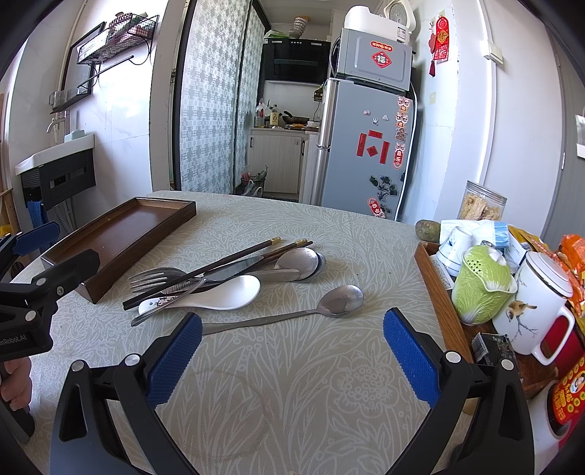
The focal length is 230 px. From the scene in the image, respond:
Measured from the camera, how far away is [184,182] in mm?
1091

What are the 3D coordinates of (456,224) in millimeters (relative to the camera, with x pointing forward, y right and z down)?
(324, 296, -39)

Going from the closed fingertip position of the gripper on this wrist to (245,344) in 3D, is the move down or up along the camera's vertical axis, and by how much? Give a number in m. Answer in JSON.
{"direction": "down", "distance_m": 0.052}

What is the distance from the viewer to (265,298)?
0.243 m

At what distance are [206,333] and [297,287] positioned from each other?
4.66 inches

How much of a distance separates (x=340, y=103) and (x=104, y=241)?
91.2 cm

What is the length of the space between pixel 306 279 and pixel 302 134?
2.087 m

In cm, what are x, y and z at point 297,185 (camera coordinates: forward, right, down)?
(229.6, 6.3, -64.4)

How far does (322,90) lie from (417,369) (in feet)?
7.936

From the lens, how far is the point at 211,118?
4.004 ft

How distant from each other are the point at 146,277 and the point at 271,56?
110.56 inches

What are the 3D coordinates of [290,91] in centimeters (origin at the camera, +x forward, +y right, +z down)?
(218.5, -1.6, -181.6)

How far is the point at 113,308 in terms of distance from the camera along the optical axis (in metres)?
0.188

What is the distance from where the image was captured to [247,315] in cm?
21.7

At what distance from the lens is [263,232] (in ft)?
1.252

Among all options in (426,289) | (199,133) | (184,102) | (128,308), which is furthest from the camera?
(199,133)

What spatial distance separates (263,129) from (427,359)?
232.6cm

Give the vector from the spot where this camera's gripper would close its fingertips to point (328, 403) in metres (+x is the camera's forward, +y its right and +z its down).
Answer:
(0.012, 0.027, 0.085)

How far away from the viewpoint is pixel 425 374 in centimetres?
6.3

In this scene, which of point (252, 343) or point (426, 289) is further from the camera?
point (426, 289)

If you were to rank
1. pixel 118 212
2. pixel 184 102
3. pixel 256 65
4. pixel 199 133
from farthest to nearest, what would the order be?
1. pixel 256 65
2. pixel 199 133
3. pixel 184 102
4. pixel 118 212

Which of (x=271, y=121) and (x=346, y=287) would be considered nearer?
(x=346, y=287)

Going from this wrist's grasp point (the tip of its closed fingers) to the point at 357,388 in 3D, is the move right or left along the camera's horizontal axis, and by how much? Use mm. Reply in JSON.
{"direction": "right", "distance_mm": 53}

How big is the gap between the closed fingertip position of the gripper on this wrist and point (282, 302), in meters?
0.113

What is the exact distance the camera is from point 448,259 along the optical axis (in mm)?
295

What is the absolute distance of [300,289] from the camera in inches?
10.31

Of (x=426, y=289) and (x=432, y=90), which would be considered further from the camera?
(x=432, y=90)
